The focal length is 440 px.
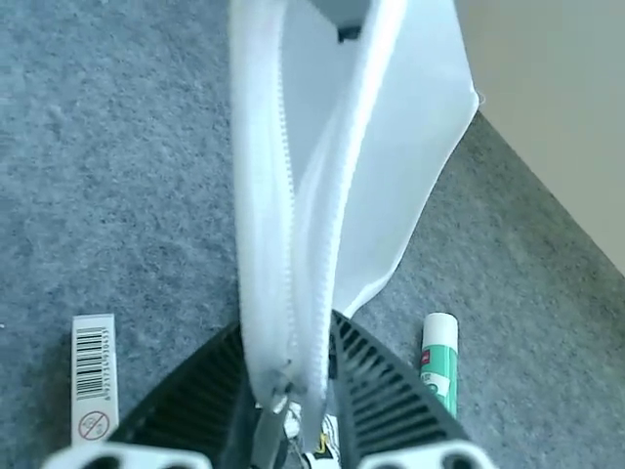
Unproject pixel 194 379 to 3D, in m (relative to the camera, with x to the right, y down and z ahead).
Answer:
(-0.027, 0.030, 0.093)

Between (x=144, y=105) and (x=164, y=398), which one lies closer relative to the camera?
(x=164, y=398)

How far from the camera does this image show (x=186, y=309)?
21.9 cm

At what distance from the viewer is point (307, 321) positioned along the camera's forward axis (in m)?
0.10

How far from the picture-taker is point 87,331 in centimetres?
18.1

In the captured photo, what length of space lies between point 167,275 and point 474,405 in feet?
0.63

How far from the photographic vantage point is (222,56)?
334 mm

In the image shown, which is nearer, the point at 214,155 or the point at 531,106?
the point at 214,155

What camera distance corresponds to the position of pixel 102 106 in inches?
10.25

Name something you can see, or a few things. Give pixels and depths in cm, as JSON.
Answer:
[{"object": "eraser", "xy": [93, 375], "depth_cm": 17.4}]

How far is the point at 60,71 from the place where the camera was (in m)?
0.26

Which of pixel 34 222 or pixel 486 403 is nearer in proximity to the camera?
pixel 34 222

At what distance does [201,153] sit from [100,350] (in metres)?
0.14

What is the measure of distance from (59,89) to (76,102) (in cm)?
1.2

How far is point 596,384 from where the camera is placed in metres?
0.32

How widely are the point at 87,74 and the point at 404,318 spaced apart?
0.24m

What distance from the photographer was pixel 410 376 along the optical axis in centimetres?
9.5

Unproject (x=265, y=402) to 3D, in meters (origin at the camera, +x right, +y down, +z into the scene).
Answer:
(-0.014, 0.039, 0.104)
